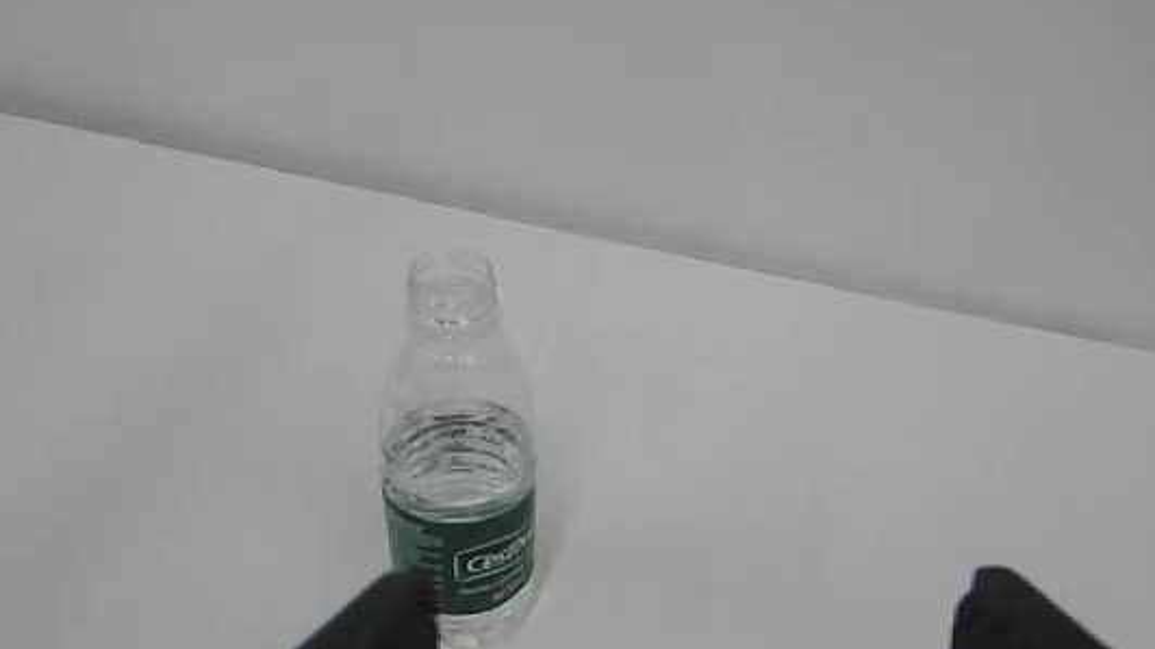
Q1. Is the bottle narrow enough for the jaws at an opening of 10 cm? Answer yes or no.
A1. yes

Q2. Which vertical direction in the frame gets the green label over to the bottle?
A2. up

